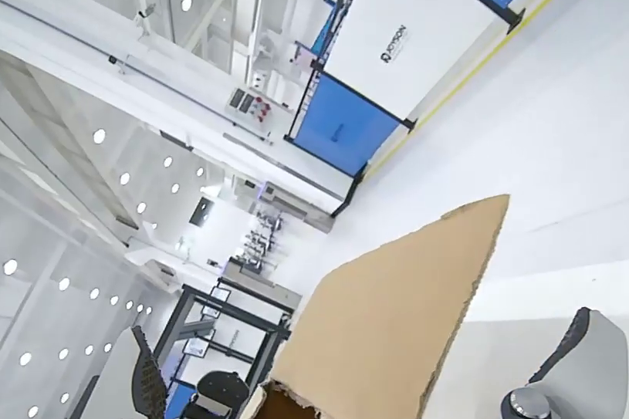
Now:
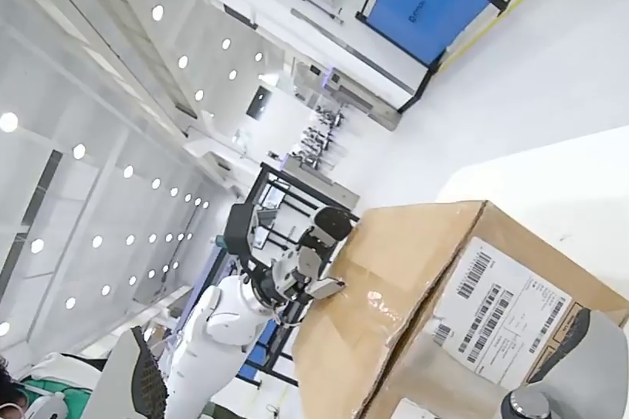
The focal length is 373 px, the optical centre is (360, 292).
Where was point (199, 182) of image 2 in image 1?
[141, 289]
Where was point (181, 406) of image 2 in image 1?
out of view
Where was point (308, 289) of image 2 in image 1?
out of view
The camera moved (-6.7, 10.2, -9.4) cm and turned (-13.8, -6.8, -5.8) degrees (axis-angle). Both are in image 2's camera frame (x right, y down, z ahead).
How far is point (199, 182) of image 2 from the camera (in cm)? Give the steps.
In image 1: (141, 289)
Lens distortion: small
With the camera's turn undone = (141, 289) rotated by (13.8, 6.8, 5.8) degrees = (196, 180)
Disparity in x = 196 - 199 = -3 px, too small to triangulate
Depth by eye ~ 627.8 cm
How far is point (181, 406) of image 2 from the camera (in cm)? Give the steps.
In image 1: out of view, so can't triangulate
Depth by eye ~ 60.1 cm
